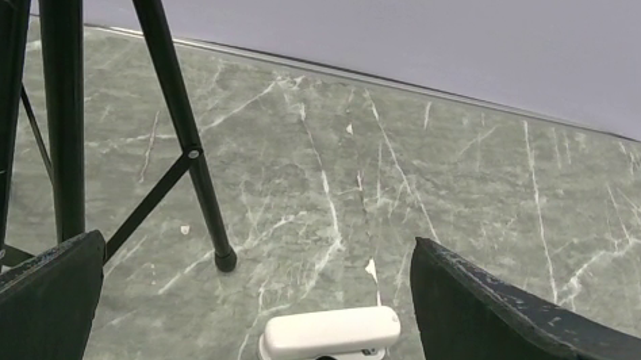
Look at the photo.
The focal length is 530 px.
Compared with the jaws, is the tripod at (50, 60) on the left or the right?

left

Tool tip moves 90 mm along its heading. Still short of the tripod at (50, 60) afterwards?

yes

